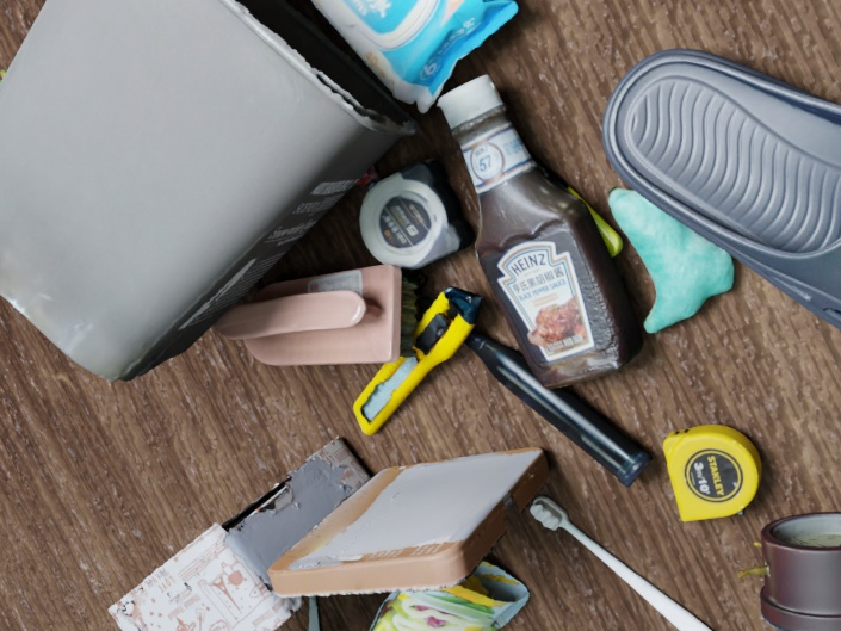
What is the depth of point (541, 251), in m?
0.656
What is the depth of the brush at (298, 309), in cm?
74.1
